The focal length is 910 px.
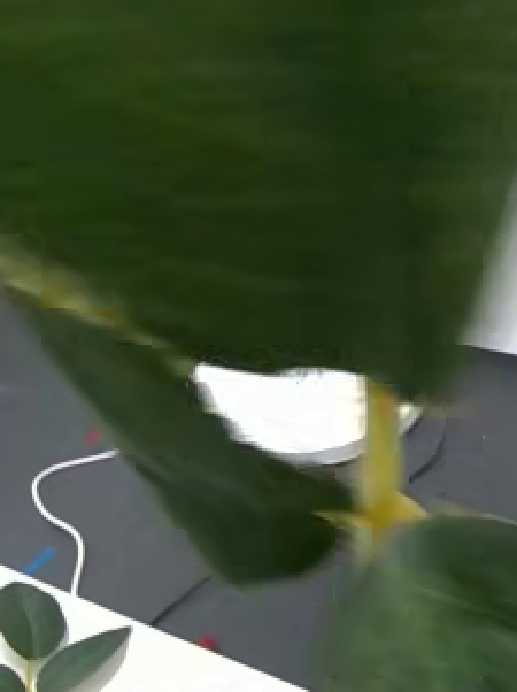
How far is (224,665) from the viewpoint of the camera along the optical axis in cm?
49.3

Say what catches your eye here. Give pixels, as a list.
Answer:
- stem (380, 444)

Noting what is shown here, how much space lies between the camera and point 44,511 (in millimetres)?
1833

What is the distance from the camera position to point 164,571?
165.4cm

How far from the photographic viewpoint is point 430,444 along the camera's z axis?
186.3 cm

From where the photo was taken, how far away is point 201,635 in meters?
1.519
